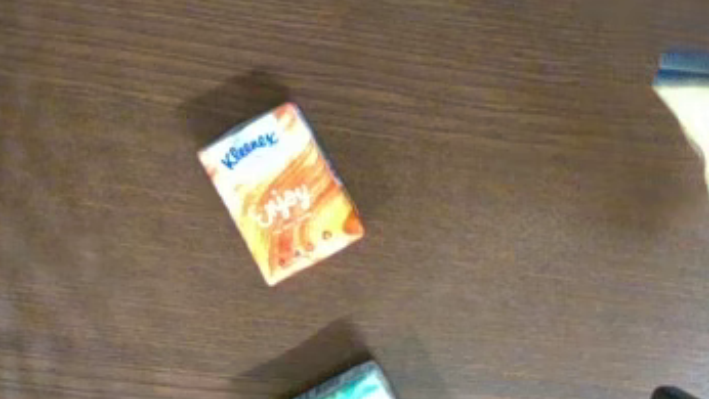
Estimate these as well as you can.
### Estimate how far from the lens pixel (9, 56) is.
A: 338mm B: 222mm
A

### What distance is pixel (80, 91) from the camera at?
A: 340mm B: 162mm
A

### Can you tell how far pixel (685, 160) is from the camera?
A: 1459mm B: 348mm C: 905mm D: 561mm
B

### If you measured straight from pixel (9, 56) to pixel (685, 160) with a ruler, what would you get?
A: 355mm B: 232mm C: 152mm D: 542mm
A

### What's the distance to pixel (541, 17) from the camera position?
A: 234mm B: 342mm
B

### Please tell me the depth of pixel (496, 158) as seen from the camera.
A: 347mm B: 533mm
A

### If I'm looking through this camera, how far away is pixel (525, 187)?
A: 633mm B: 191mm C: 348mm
C

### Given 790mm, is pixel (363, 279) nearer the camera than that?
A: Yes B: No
A

